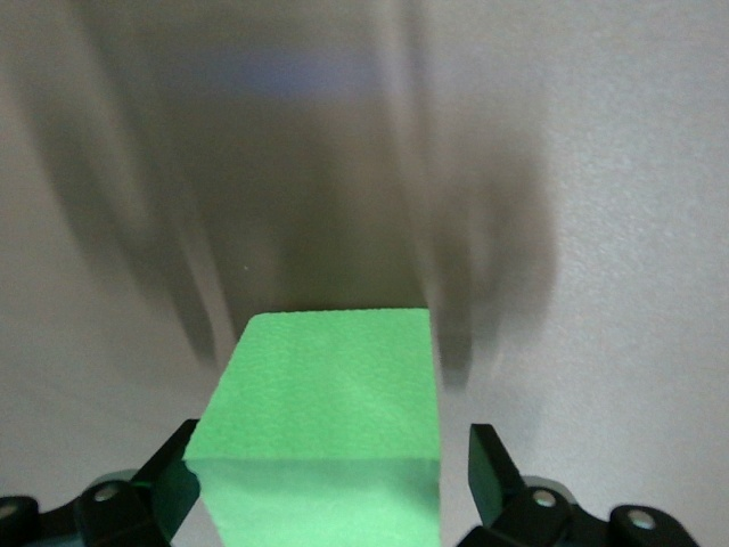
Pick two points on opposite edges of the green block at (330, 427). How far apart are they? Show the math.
Physical span ~ 6.1 cm
Edge pixels: (197, 427), (436, 427)
Span in the image = 436 - 197 = 239 px
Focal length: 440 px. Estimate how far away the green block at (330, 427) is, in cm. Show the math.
Depth = focal length * physical span / span in the image = 440 * 6.1 / 239 = 11.2 cm
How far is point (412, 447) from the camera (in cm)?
10.1
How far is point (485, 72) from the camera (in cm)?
10.7
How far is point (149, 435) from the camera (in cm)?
21.2
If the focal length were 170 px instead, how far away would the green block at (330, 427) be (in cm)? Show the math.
Depth = focal length * physical span / span in the image = 170 * 6.1 / 239 = 4.3 cm
